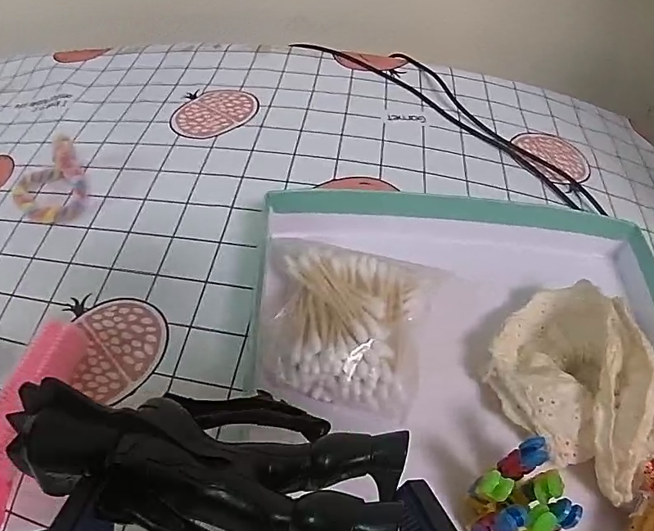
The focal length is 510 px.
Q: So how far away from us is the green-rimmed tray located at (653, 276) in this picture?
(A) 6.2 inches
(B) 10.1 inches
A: B
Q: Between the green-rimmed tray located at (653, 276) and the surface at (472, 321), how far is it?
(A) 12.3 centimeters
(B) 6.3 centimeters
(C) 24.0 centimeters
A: A
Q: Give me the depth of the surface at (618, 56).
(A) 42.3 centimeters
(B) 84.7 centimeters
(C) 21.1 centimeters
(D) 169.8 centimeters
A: A
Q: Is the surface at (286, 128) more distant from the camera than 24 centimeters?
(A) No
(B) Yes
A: B
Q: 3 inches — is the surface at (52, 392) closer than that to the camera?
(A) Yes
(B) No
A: B
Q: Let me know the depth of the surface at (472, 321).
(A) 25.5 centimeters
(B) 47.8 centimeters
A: A
